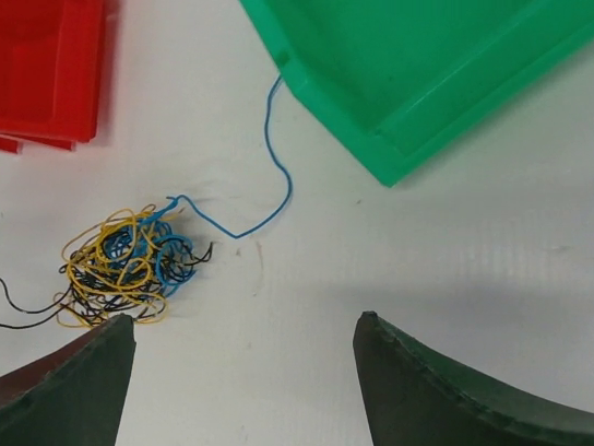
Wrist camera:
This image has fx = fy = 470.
<question>Where is the green bin located at (400, 68) left-right relative to the gripper fingers, and how far?
(a) right by 8.0 centimeters (b) left by 8.0 centimeters</question>
<answer>(a)</answer>
<question>Tell me how far into the scene the green bin located at (400, 68) sits, measured from the camera.
(a) 36.7 centimeters (b) 16.3 centimeters (c) 24.4 centimeters</question>
<answer>(c)</answer>
